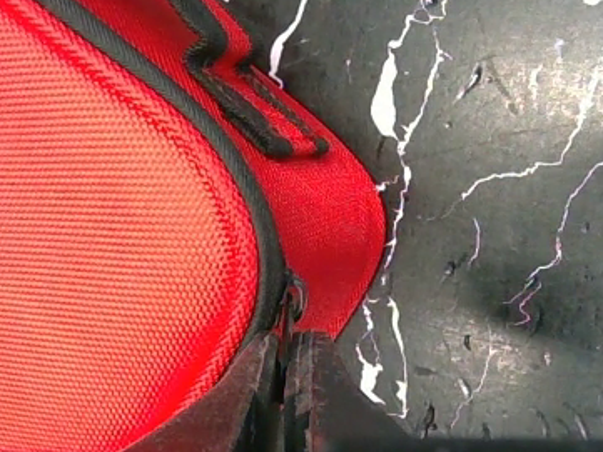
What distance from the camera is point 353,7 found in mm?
226

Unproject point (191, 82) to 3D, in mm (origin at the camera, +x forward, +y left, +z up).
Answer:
(157, 26, 33)

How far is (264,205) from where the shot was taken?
0.14 meters

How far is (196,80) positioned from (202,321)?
57 millimetres

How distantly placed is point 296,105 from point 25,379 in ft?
0.38

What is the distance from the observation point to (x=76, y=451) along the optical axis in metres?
0.16

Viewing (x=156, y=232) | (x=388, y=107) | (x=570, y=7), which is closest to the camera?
(x=156, y=232)

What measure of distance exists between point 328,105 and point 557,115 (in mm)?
77

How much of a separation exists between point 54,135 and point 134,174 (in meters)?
0.02

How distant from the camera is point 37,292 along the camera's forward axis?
159mm

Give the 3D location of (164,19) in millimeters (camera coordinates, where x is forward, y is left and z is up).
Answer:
(183, 37, 56)

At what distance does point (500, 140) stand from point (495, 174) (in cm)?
1.1

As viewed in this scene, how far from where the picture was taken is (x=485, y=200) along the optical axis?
213mm

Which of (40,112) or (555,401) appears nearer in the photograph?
(40,112)

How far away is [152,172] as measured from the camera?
5.68 inches

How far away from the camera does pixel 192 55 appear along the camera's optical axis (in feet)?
0.55

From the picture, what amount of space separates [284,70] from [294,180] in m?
0.09

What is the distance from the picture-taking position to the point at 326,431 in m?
0.08

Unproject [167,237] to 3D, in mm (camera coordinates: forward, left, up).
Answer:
(145, 29, -3)

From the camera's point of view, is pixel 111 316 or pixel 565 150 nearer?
pixel 111 316

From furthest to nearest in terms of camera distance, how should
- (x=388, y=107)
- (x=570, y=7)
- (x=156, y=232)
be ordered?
(x=388, y=107) → (x=570, y=7) → (x=156, y=232)

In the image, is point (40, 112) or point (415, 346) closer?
point (40, 112)

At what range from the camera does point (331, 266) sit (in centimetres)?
18.6
